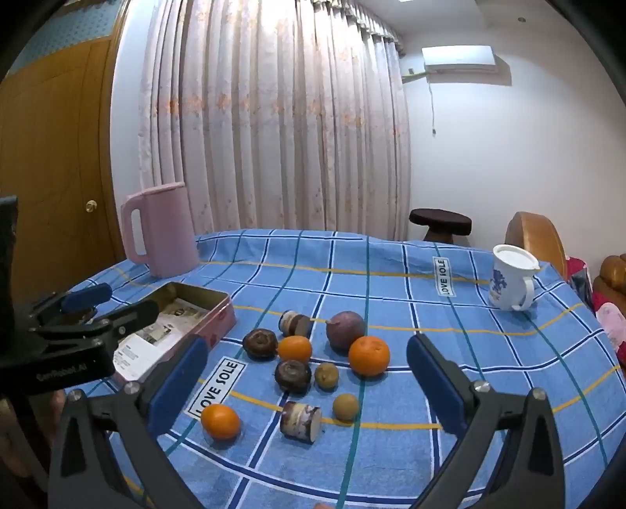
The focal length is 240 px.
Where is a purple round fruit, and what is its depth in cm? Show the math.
Location: (346, 325)
Edge pixels: (329, 342), (360, 316)
Apparent span = √((360 − 329)² + (342 − 316)²) = 40 px
True span ≈ 4.8 cm
Distance = focal length × true span ÷ apparent span = 240 × 4.8 ÷ 40 = 28.8 cm
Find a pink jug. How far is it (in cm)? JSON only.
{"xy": [170, 255], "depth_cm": 50.0}
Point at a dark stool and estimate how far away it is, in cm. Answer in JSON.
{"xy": [444, 223], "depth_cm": 177.6}
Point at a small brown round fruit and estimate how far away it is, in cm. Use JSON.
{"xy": [327, 373], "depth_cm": 22.8}
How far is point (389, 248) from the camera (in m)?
0.467
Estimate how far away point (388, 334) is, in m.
0.305
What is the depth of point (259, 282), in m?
0.465
